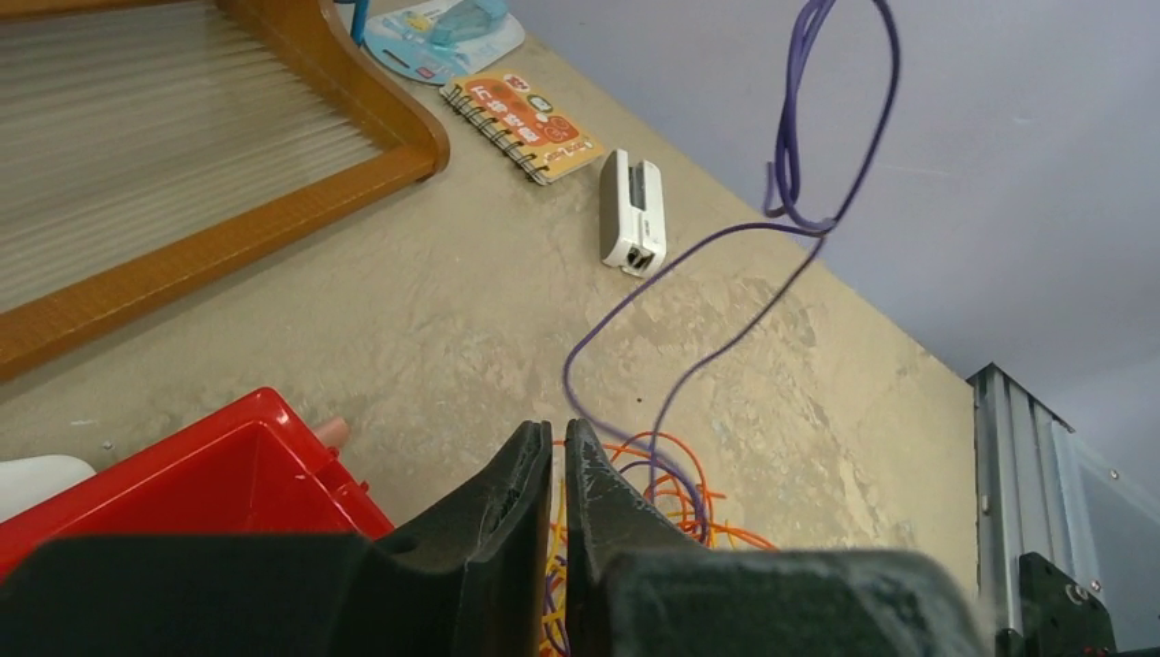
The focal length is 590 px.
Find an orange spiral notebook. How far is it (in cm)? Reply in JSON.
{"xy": [509, 110], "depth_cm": 42.7}
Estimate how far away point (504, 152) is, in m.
0.415
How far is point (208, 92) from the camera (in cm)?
32.6
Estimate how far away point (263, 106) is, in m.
0.337
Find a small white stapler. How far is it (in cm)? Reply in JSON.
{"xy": [629, 184], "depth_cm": 42.2}
